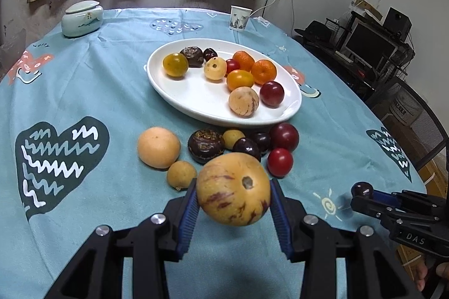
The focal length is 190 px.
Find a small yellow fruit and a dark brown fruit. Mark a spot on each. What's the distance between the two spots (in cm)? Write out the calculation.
Small yellow fruit: pixel (181, 174), depth ≈ 16.6 cm
Dark brown fruit: pixel (206, 145), depth ≈ 19.8 cm
Offset in the image plane ≈ 3.1 cm
Depth offset = 19.8 − 16.6 = 3.2 cm
Total distance = √(offset in the image plane² + depth offset²) = √(3.1² + 3.2²) = 4.5 cm
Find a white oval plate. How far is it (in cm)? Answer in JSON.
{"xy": [202, 103], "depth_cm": 26.4}
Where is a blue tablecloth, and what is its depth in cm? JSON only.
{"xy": [76, 91], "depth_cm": 22.0}
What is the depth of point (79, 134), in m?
0.18
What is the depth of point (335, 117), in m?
0.35
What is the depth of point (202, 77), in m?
0.31
